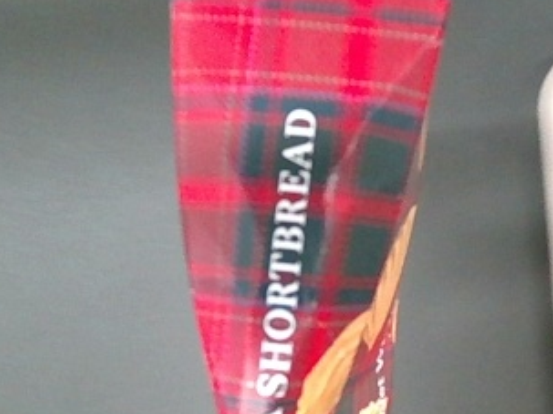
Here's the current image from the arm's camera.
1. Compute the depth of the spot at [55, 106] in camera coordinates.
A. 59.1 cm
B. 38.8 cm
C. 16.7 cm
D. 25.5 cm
B.
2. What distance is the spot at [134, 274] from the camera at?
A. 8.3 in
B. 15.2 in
B.
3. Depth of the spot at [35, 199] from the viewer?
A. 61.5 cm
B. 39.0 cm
B.
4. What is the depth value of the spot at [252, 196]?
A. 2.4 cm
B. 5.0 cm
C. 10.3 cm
C.
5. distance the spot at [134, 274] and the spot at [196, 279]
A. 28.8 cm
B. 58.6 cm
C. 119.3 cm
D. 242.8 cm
A.
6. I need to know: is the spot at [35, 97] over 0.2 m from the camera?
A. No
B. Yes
B.
